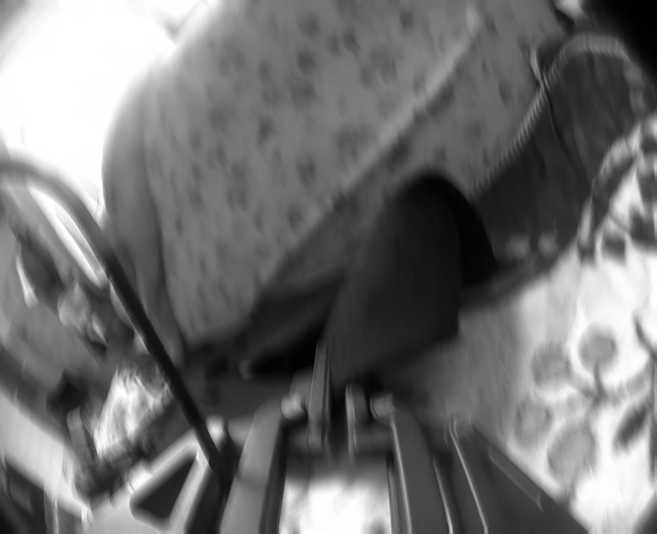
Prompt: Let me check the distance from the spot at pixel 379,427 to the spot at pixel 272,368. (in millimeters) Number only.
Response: 181

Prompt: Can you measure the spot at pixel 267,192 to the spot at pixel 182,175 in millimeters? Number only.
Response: 203

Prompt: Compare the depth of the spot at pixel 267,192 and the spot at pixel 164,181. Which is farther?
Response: spot at pixel 164,181

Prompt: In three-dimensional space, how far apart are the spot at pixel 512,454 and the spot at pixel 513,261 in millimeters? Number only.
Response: 134

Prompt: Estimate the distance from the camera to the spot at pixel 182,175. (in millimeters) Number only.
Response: 360

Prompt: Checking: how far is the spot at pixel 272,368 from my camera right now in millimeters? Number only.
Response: 236

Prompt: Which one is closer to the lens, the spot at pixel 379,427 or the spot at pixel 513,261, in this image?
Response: spot at pixel 379,427

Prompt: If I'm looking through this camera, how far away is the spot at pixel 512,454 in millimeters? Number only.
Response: 75

